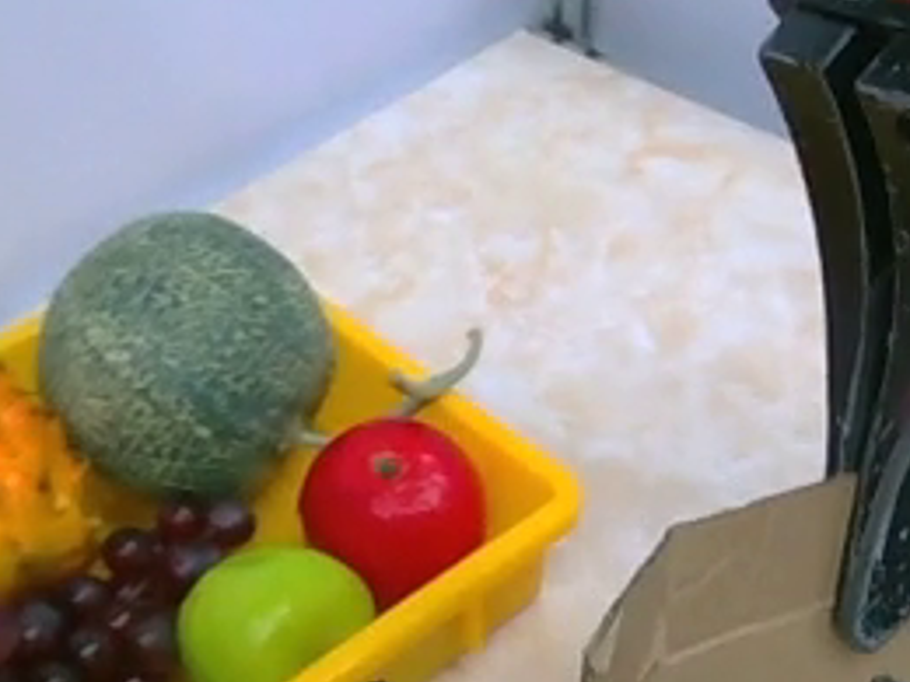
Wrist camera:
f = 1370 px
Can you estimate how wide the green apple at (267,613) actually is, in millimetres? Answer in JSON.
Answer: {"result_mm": 65}
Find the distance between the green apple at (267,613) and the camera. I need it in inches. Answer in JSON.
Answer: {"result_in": 19.3}
